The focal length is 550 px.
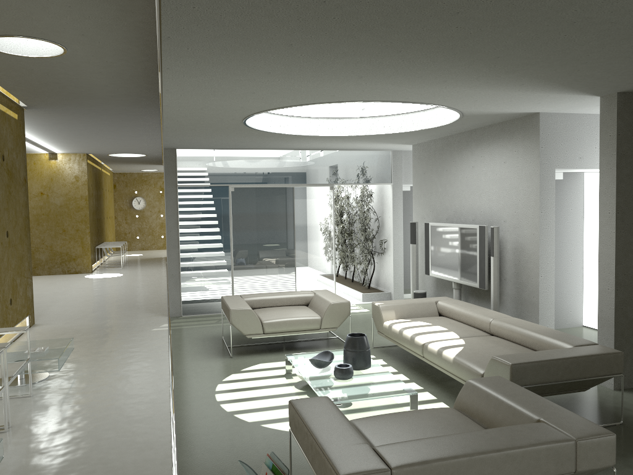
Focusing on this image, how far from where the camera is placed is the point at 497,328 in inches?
212

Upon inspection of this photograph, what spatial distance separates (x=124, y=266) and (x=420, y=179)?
1130 centimetres

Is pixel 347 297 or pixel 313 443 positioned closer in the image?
pixel 313 443

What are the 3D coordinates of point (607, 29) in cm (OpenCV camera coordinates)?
(163, -117, 307)

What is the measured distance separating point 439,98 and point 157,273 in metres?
11.6

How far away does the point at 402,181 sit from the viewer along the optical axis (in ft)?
32.2

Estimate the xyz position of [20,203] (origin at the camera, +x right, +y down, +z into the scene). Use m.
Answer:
(-4.29, -0.49, 7.95)

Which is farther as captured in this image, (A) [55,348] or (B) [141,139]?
(B) [141,139]

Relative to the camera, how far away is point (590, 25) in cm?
299

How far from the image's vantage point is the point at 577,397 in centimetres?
488

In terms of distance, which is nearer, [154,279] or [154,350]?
[154,350]

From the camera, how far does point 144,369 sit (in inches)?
235

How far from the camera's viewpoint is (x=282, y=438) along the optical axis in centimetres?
414

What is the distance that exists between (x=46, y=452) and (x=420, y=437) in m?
2.73

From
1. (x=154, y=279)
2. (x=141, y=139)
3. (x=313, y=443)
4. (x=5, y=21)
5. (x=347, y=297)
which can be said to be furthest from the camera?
(x=154, y=279)

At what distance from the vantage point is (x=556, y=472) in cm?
267

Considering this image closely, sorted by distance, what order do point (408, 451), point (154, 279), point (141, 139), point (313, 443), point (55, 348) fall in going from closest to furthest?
point (408, 451)
point (313, 443)
point (55, 348)
point (141, 139)
point (154, 279)

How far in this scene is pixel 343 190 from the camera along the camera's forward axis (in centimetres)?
1242

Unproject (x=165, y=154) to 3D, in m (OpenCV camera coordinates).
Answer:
(-2.40, -1.32, 8.69)

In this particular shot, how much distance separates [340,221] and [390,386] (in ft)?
24.0

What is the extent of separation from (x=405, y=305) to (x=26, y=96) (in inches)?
227

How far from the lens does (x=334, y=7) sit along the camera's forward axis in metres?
2.65

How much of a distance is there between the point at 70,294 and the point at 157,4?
8.76 m
